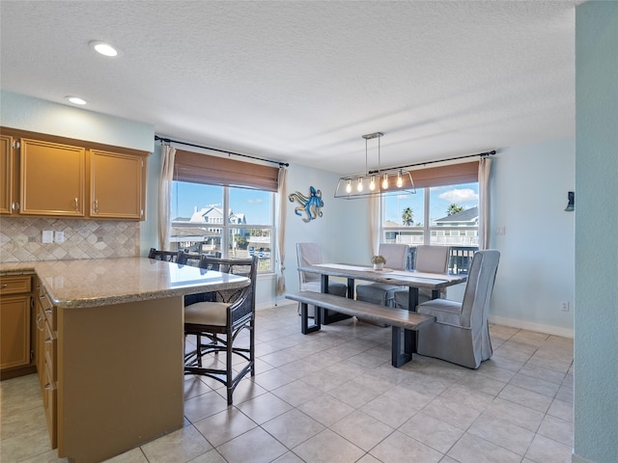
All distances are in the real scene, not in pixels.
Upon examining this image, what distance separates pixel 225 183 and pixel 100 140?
163 centimetres

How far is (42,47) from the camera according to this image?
6.64 ft

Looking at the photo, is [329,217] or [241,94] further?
[329,217]

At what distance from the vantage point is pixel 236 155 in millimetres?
4617

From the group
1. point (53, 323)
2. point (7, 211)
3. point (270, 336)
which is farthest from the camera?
point (270, 336)

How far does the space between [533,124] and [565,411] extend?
108 inches

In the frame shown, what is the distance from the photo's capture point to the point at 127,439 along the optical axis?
1720 mm

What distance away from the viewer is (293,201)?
5.37 metres

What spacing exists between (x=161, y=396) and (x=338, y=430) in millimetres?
1066

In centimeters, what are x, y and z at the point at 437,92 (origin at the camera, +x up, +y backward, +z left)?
(116, -262, -107)

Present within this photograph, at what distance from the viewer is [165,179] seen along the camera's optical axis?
3783 millimetres

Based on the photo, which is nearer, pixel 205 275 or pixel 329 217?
pixel 205 275

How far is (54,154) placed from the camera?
2.90 m

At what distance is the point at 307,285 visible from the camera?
15.3 ft

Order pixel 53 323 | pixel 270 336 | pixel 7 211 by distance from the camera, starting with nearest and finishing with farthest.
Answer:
pixel 53 323
pixel 7 211
pixel 270 336

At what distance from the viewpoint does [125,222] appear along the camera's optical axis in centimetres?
353

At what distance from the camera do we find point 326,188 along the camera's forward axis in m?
6.00

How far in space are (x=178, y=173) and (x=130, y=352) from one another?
109 inches

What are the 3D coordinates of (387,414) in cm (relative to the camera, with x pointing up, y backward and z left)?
(-121, -210, -52)

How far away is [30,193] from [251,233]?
269 cm

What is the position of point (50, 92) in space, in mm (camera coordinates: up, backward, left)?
(1177, -2670, 2180)

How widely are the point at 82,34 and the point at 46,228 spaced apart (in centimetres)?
202

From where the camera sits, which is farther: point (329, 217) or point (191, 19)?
point (329, 217)
